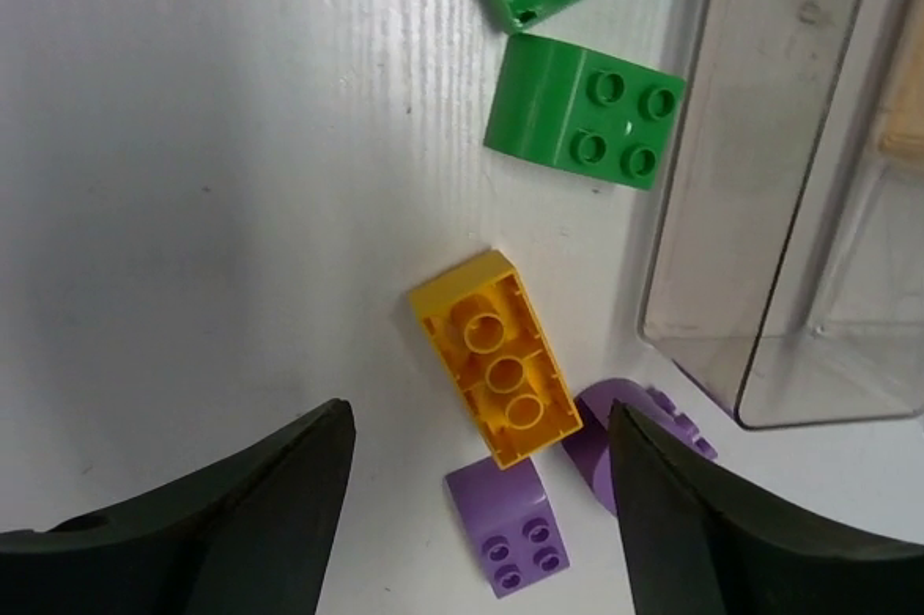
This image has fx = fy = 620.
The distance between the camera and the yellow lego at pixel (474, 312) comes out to 18.0 cm.
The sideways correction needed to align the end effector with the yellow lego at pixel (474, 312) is 0.3 cm left.
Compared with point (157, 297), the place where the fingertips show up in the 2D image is lower.
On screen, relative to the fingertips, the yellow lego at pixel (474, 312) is higher.
